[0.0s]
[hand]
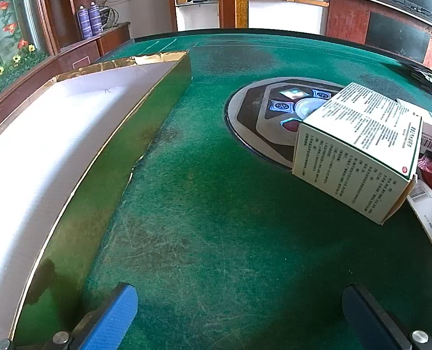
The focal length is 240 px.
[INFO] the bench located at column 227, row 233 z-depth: 13.1 centimeters
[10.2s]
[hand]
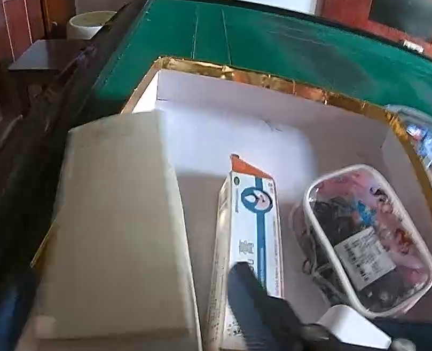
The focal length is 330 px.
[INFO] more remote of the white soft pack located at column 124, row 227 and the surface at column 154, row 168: the surface at column 154, row 168
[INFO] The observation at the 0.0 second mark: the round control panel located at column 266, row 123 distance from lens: 20.6 centimeters
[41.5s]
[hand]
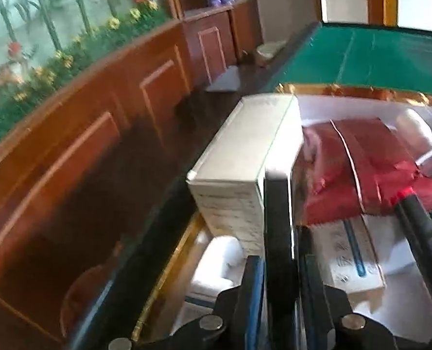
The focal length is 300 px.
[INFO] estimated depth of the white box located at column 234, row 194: 15.4 centimeters
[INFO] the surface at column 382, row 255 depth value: 14.3 centimeters
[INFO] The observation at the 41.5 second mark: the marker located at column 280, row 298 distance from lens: 10.6 centimeters
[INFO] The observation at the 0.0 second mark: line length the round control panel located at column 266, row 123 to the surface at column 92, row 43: 134.2 centimeters
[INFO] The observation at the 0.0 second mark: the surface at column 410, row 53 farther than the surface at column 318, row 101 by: 91.2 centimeters
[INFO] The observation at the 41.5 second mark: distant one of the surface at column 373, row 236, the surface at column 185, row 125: the surface at column 185, row 125
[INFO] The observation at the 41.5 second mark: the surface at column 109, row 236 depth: 98.7 centimeters
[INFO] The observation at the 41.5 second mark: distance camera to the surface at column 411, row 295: 13.5 centimeters
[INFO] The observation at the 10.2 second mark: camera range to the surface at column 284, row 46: 45.1 centimeters
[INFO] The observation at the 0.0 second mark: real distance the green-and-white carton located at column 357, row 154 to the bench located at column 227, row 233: 8.3 centimeters
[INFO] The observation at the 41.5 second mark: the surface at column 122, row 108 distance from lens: 99.9 centimeters
